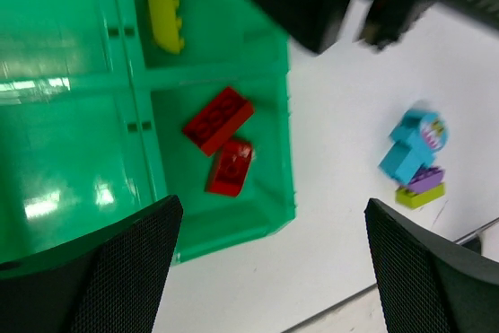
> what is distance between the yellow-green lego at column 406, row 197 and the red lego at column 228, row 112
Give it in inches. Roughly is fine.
approximately 11 inches
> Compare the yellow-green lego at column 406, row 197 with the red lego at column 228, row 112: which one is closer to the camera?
the red lego
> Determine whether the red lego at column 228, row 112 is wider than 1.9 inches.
nope
